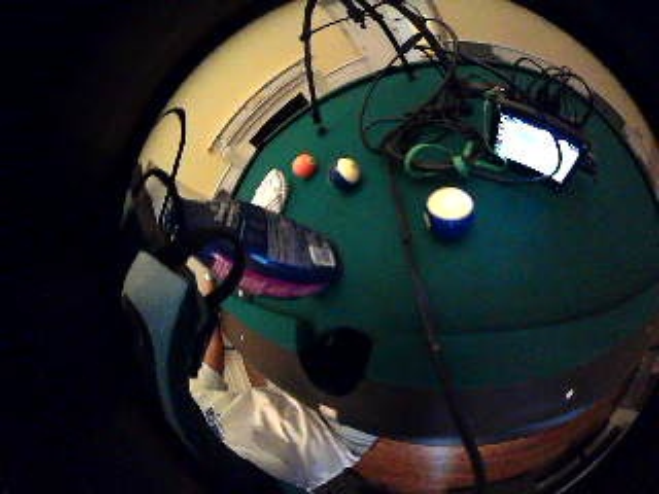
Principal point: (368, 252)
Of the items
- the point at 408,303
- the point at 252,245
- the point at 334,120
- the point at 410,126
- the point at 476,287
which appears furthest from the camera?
the point at 334,120

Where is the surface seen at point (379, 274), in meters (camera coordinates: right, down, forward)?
(0.015, 0.030, 0.211)

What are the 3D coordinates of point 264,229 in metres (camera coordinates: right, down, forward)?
(-0.112, -0.025, 0.146)

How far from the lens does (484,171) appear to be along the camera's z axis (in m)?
0.18

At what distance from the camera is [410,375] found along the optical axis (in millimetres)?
120

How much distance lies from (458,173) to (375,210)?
0.13 m

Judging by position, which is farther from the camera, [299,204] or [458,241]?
[299,204]

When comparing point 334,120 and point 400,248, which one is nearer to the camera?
point 400,248

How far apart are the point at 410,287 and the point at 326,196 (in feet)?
0.82

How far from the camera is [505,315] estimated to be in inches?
4.89

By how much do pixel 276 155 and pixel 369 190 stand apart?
72.7 cm

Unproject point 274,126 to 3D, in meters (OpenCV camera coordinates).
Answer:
(-1.405, -1.889, 1.641)

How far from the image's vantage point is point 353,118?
1.341 feet

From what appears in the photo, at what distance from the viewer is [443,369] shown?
111 mm

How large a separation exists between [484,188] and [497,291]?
14.1 centimetres

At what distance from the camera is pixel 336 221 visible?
277mm

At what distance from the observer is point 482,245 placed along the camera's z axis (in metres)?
0.16

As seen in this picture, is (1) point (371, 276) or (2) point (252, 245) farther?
(1) point (371, 276)

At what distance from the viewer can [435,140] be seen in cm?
23.6

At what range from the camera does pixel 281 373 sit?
217 millimetres

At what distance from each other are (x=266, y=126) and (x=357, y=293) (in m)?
2.77

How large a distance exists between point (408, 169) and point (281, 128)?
1271 millimetres

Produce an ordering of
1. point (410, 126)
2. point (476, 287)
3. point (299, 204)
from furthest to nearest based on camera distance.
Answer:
point (299, 204)
point (410, 126)
point (476, 287)
